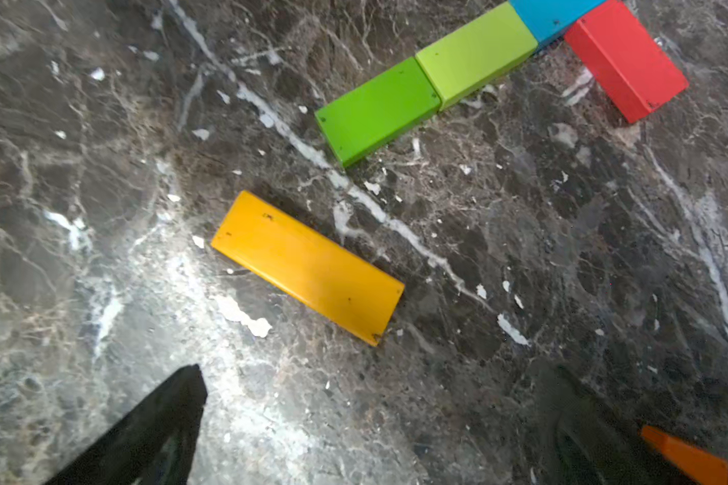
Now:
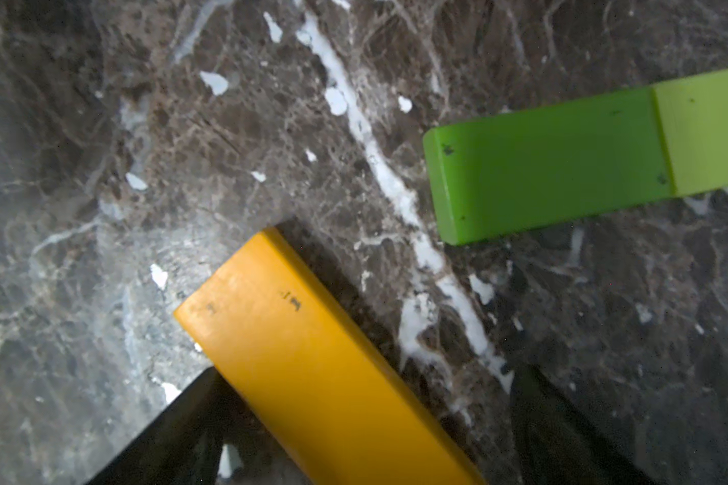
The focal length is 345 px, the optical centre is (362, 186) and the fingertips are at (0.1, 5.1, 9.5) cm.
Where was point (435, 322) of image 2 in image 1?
[353, 213]
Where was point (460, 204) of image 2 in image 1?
[337, 142]
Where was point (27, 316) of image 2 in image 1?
[134, 287]
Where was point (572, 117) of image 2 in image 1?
[381, 83]
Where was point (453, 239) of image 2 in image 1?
[342, 163]
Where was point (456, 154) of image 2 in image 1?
[328, 120]
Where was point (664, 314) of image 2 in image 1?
[477, 165]
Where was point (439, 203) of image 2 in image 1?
[333, 150]
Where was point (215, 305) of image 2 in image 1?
[230, 232]
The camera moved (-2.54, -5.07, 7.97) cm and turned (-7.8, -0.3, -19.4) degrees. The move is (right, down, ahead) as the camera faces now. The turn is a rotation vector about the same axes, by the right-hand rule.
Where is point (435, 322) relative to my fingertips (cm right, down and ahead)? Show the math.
Same point in image 1: (353, 213)
Lens distortion: small
With the camera's turn undone = (353, 213) rotated by (7.8, 0.3, 19.4) degrees = (354, 163)
Disparity in y = 163 - 322 = -159 px
Pixels from centre = 163 - 186 = -23 px
Depth = (focal length · move down - pixels from centre · move ahead) / disparity = (345 · (-5.07) - (-23) · 7.97) / (-159) = (-1749.15 - (-183.31)) / (-159) = -1565.84 / (-159) = 9.8 cm
Right of the camera ≈ 2.1 cm
Down from the camera ≈ 3.6 cm
Offset = (right, down, depth) - fingertips = (2.1, 3.6, 9.8) - (0.1, 5.1, 9.5) = (2.0, -1.5, 0.3) cm
If I closed now, would that point be between the fingertips? maybe
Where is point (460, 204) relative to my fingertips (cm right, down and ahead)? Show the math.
Same point in image 1: (337, 142)
Lens distortion: small
With the camera's turn undone = (337, 142) rotated by (7.8, 0.3, 19.4) degrees = (363, 88)
Disparity in y = 88 - 204 = -116 px
Pixels from centre = 88 - 186 = -98 px
Depth = (focal length · move down - pixels from centre · move ahead) / disparity = (345 · (-5.07) - (-98) · 7.97) / (-116) = (-1749.15 - (-781.06)) / (-116) = -968.09 / (-116) = 8.3 cm
Right of the camera = (x - centre x) · depth / focal length = (460 - 362) · 8.3 / 345 = 2.4 cm
Down from the camera = (y - centre y) · depth / focal length = (204 - 186) · 8.3 / 345 = 0.4 cm
Offset = (right, down, depth) - fingertips = (2.4, 0.4, 8.3) - (0.1, 5.1, 9.5) = (2.3, -4.7, -1.2) cm
If I closed now, would that point be between the fingertips? no
